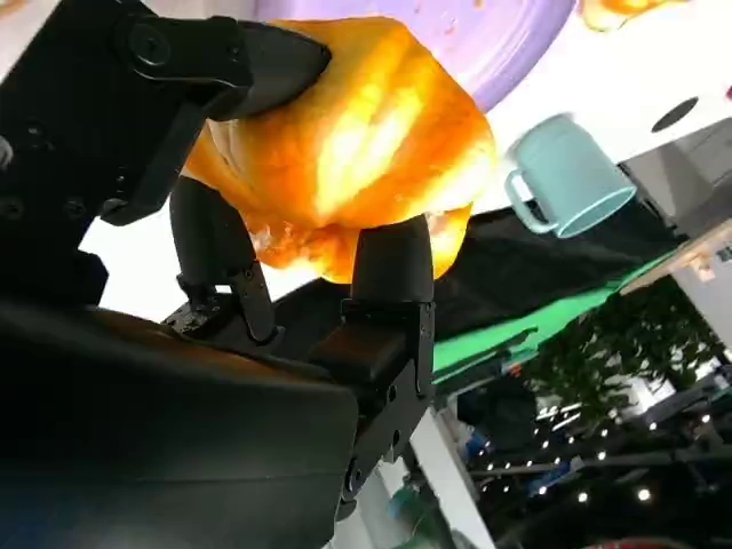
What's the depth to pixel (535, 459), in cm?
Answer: Around 542.4 centimeters
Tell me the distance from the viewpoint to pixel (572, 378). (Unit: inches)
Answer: Around 158.4 inches
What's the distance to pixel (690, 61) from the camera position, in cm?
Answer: Around 43.5 centimeters
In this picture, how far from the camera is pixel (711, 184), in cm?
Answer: Around 161.1 centimeters
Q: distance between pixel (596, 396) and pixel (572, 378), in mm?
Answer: Around 247 millimeters
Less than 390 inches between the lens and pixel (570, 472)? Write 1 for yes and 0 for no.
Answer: 1
